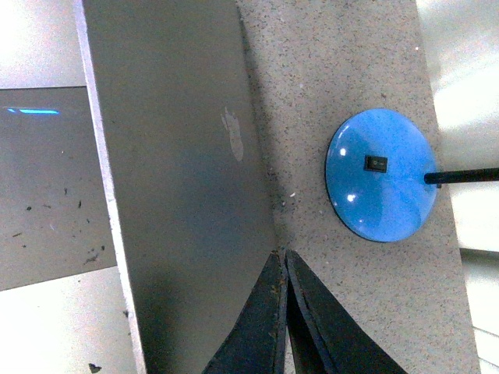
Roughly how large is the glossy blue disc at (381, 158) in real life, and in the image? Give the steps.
True size ≈ 13.8 cm
Opposite edges: (381, 108), (381, 241)
Size in pixels = 241 − 108 = 133 px
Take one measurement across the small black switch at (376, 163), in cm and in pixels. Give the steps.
True size ≈ 2.0 cm
Opposite edges: (365, 162), (387, 165)
Size in pixels = √((387 − 365)² + (165 − 162)²) = 22 px
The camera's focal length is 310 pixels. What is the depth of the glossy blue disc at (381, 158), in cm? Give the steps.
Depth = focal length × true size / size in pixels = 310 × 13.8 / 133 = 32.2 cm
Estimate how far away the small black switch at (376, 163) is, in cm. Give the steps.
Depth = focal length × true size / size in pixels = 310 × 2.0 / 22 = 28.2 cm
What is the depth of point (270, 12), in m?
0.300
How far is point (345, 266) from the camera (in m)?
0.307
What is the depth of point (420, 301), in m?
0.337
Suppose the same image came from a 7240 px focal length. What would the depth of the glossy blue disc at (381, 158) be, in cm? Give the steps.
Depth = focal length × true size / size in pixels = 7240 × 13.8 / 133 = 751.2 cm
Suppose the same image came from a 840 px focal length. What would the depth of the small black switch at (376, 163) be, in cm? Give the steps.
Depth = focal length × true size / size in pixels = 840 × 2.0 / 22 = 76.4 cm
